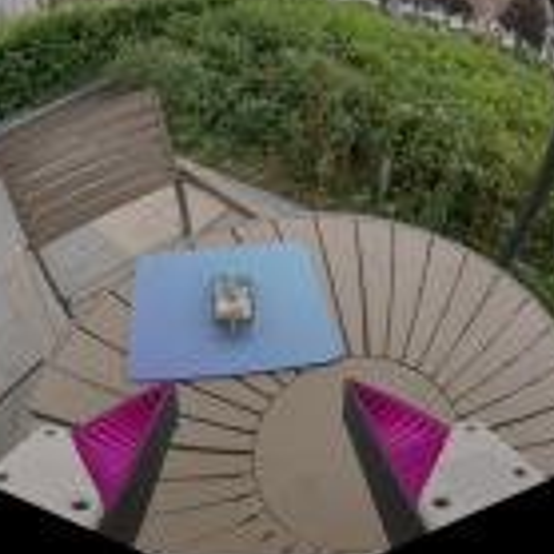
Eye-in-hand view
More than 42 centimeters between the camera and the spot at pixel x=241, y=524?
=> No
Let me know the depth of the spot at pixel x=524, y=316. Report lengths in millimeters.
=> 466
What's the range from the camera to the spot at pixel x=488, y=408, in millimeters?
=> 365
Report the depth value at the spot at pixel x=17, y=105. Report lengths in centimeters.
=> 204.8
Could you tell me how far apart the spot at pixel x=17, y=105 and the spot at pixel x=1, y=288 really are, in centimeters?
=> 186.9
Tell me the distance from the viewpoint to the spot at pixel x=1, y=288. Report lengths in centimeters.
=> 131.6
